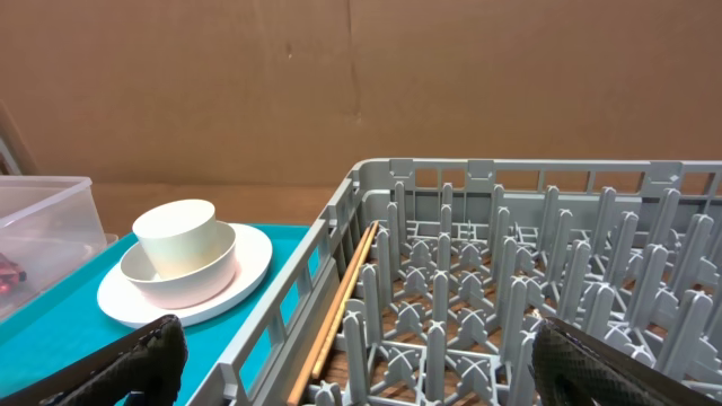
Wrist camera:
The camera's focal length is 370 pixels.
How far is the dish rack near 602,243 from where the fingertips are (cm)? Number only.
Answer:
38.3
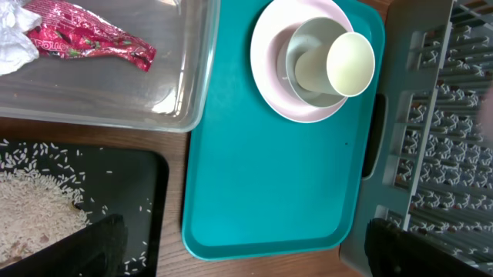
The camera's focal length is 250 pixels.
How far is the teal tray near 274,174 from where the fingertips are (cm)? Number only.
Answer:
29.9
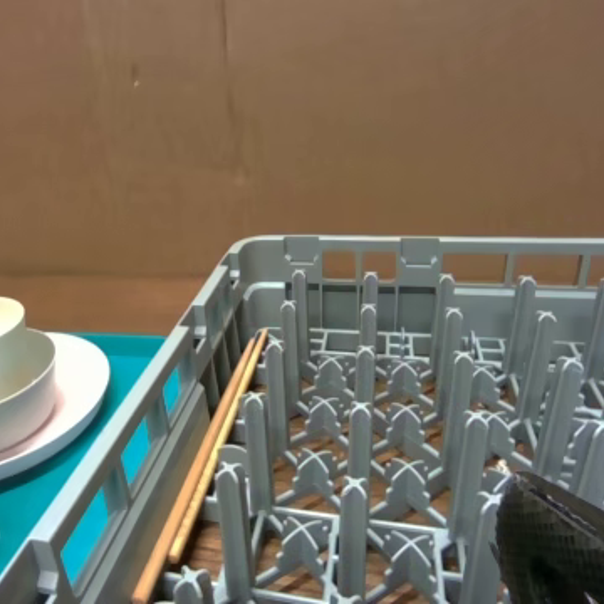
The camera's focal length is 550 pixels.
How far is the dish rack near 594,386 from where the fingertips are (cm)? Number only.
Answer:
37.5
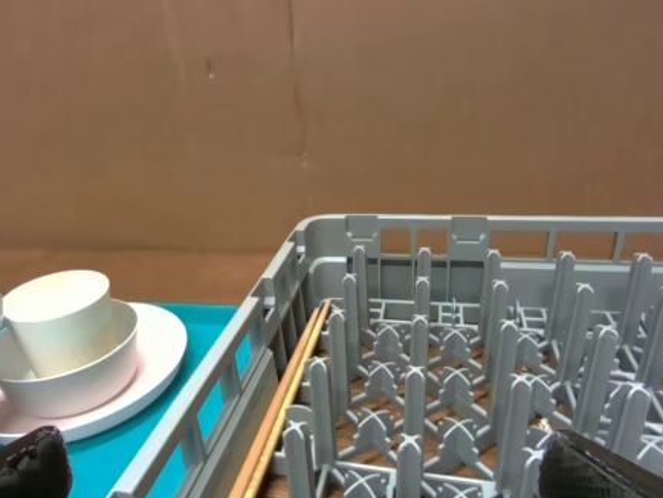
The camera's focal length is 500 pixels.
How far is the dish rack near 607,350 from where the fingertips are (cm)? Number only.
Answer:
26.0
